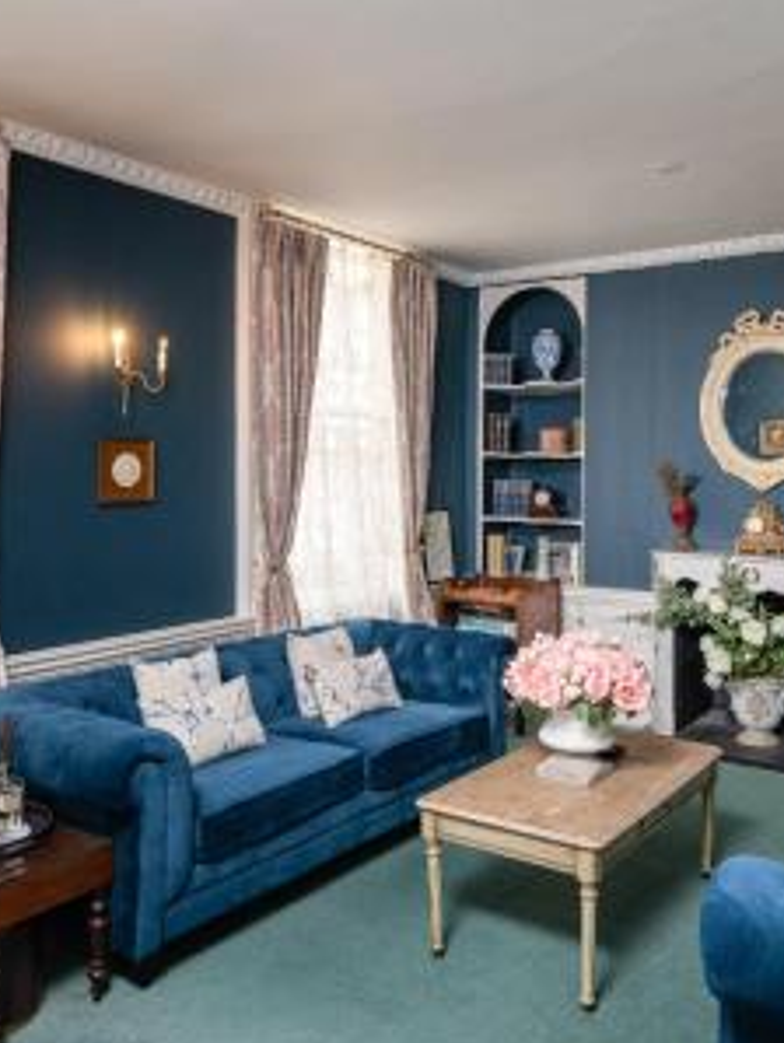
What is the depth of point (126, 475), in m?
4.309
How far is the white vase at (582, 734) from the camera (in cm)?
350.8
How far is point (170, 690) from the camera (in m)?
3.857
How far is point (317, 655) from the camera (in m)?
4.445
